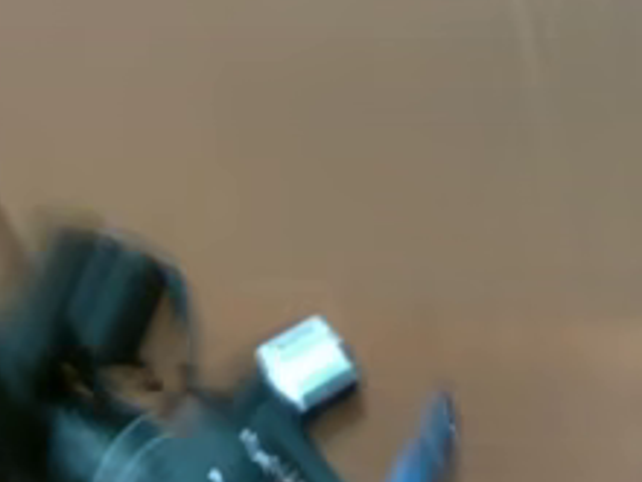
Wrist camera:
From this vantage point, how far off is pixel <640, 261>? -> 739 millimetres
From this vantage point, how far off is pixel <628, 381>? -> 676 millimetres
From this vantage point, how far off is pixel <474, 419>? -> 700 millimetres
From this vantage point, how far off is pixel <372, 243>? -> 877 millimetres
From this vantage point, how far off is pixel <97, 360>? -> 419 millimetres
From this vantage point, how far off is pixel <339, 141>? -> 827 millimetres
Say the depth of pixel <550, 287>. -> 801 millimetres
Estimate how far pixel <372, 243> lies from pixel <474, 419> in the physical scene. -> 230 millimetres
